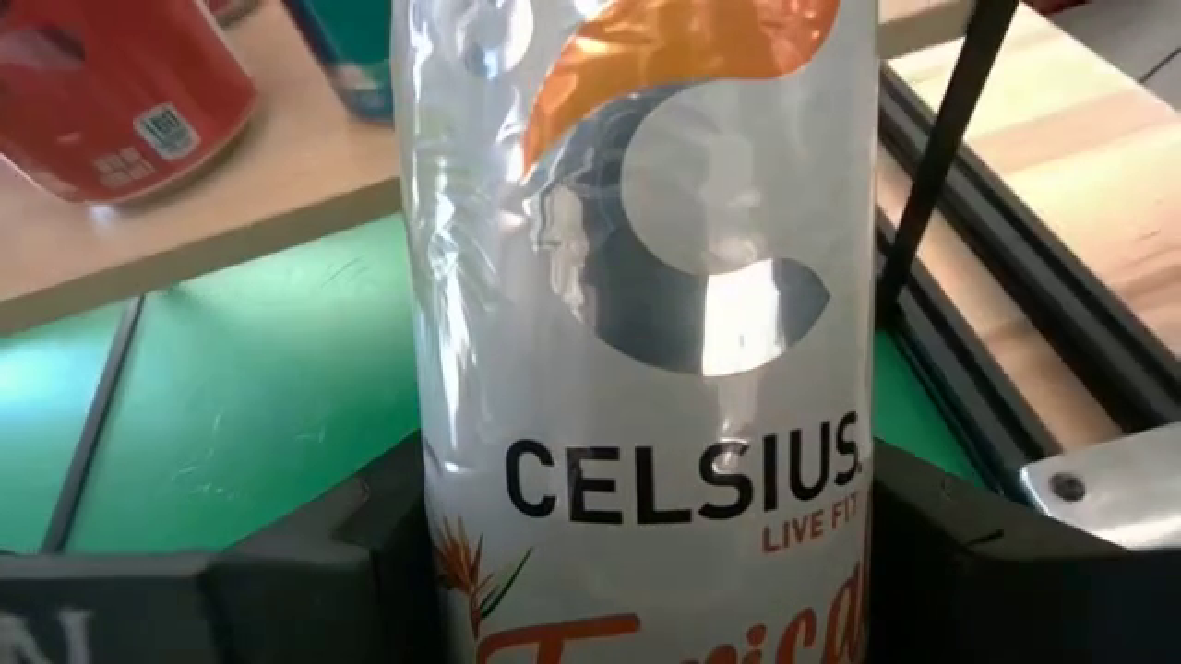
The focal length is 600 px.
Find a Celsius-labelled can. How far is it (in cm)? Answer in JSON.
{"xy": [637, 131], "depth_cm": 5.4}
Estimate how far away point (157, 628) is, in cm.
3.6
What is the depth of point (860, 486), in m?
0.06
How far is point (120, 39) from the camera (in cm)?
13.6
